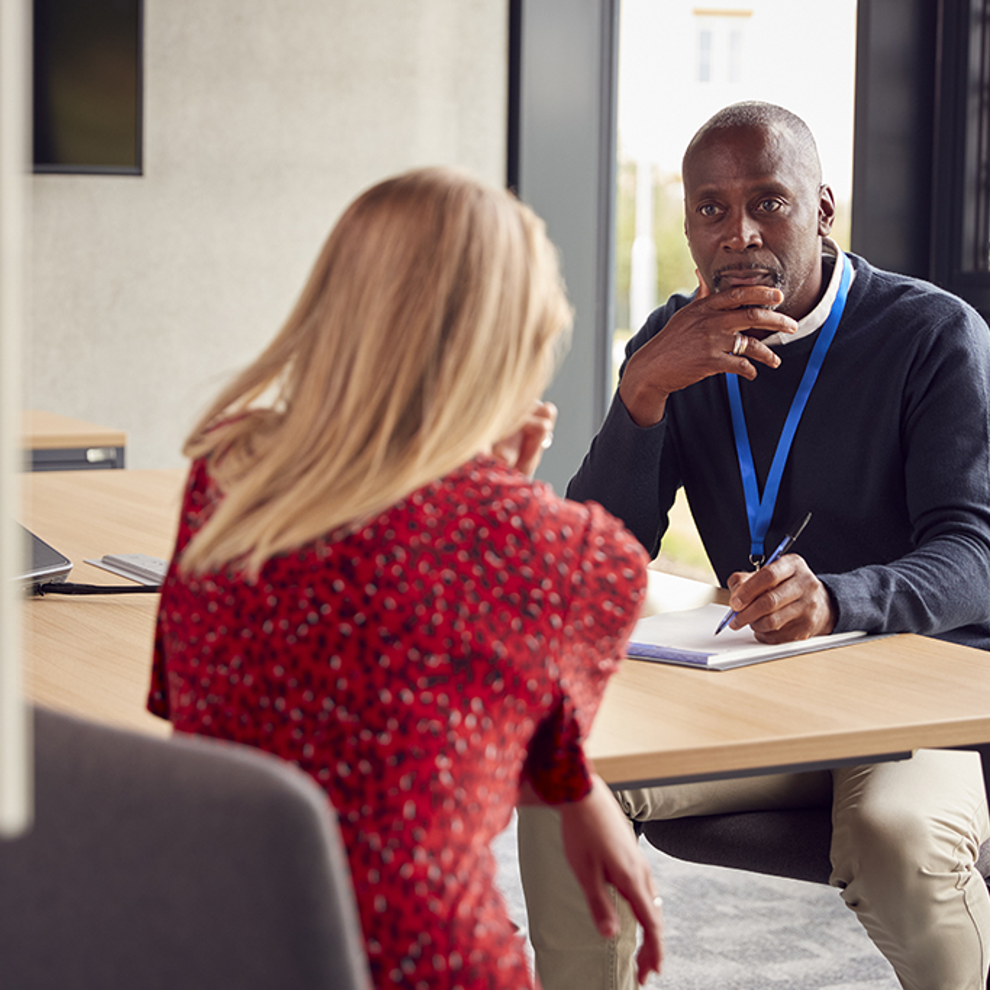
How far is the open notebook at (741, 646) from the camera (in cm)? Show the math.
Edge pixels: (630, 637), (865, 636)
Real size ~ 19.8 cm
Size in the image = sqrt((865 - 630)**2 + (637 - 636)**2) = 235 px
Focal length ~ 3050 px
Depth = focal length * real size / size in the image = 3050 * 19.8 / 235 = 257.0 cm
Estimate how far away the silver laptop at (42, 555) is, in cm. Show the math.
Edge pixels: (26, 528), (26, 591)
Real size ~ 5.7 cm
Size in the image = 591 - 528 = 63 px
Depth = focal length * real size / size in the image = 3050 * 5.7 / 63 = 276.0 cm
